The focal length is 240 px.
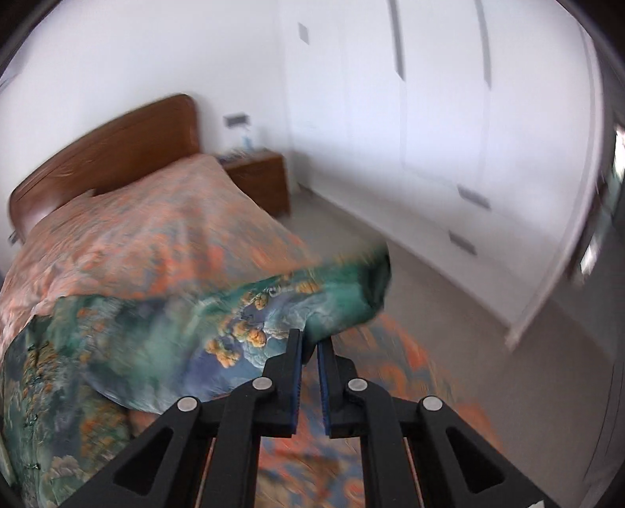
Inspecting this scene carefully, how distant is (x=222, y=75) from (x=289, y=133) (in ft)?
2.587

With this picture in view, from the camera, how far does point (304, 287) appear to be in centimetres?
12.2

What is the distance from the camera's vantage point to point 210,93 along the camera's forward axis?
146.1 cm

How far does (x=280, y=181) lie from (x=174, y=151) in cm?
82.9

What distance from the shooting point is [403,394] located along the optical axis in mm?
204

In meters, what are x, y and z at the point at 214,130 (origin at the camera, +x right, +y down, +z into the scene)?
(-0.760, -0.979, 1.628)

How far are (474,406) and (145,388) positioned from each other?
40.3cm

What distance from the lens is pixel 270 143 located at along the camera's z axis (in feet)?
6.307

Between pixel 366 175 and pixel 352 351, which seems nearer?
pixel 352 351

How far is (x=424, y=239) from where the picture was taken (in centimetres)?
111.0

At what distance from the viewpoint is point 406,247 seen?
126.1cm

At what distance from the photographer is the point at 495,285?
79.6cm

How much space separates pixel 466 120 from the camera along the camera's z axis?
67.6cm

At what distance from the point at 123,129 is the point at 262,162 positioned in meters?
1.105

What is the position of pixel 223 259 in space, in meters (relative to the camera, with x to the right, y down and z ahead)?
(-0.157, 0.008, 0.415)

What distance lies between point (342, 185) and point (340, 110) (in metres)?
0.504

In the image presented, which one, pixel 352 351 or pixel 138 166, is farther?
pixel 138 166

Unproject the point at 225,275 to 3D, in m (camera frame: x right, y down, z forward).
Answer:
(-0.143, 0.034, 0.385)

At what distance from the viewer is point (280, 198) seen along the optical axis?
5.676 ft

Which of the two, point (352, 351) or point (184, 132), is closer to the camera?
point (352, 351)

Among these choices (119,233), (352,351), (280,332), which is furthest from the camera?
(119,233)

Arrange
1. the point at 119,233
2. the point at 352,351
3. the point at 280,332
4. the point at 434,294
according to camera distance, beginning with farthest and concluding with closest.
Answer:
1. the point at 434,294
2. the point at 119,233
3. the point at 352,351
4. the point at 280,332

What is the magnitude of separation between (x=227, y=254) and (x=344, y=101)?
124.7cm
